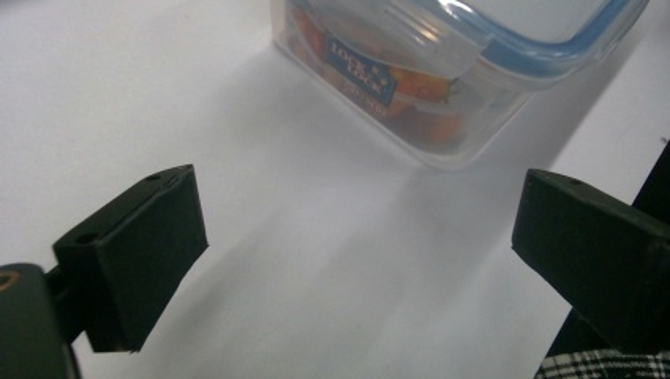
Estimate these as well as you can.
Input: Point column 511, row 51 is how far from the camera? Measure in mm. Number only.
Output: 90
Input: Can you tell me which is farther away, point column 490, row 217 or point column 288, row 75?
Output: point column 288, row 75
Input: depth from camera for point column 457, row 161
Measure in mm. Number only.
Output: 151
Input: Which of the two, point column 182, row 112 or point column 478, row 363, is further from the camera?
Output: point column 182, row 112
